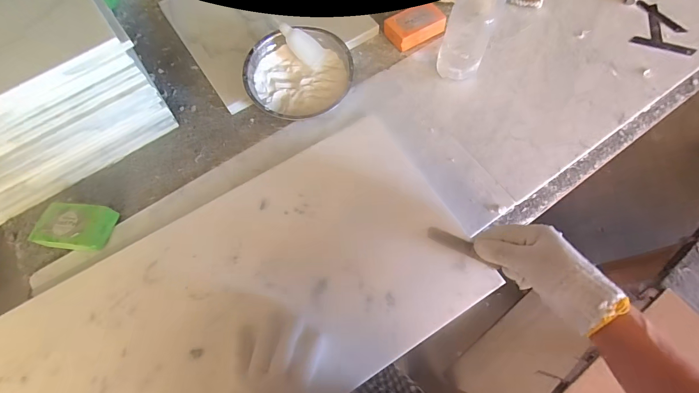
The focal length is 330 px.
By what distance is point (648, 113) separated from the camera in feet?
1.69

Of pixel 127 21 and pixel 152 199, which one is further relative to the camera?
pixel 127 21

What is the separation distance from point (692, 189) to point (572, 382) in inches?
48.10

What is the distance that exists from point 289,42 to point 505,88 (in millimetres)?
349

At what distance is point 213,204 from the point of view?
1.542 feet

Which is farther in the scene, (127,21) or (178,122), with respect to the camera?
(127,21)

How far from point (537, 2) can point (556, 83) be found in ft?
0.53

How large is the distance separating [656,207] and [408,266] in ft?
4.50

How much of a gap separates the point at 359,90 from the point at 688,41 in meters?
0.56

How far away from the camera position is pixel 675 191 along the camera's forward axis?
4.030 feet

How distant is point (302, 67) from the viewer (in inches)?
20.46

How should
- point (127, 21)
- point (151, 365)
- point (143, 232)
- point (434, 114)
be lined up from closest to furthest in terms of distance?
1. point (151, 365)
2. point (143, 232)
3. point (434, 114)
4. point (127, 21)

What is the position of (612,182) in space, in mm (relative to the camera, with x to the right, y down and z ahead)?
(1075, -58, 1348)

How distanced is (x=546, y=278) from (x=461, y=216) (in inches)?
5.64

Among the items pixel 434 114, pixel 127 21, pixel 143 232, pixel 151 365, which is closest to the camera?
pixel 151 365

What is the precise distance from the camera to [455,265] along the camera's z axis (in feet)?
1.38

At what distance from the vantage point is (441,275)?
0.42 meters

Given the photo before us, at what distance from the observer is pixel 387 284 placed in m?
0.41

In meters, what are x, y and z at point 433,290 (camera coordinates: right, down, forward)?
(0.106, 0.118, 0.413)

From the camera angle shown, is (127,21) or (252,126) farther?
(127,21)

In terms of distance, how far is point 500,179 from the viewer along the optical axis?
1.557 ft

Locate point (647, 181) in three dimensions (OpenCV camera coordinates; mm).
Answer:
(1167, -60, 1287)

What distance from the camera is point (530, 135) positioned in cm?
49.8
